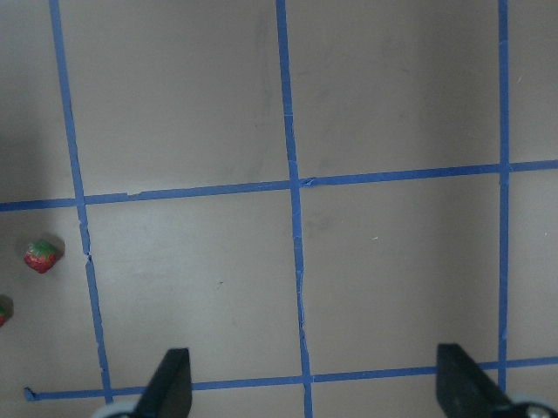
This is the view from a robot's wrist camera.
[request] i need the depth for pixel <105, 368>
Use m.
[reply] ~0.483 meters
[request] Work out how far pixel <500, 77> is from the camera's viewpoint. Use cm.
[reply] ~44.1 centimeters
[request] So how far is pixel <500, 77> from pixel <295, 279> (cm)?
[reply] ~32.0 centimeters
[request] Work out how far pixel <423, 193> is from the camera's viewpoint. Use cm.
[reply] ~45.9 centimeters
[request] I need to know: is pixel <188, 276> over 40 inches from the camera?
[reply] No
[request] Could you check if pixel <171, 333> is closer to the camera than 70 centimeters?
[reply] Yes
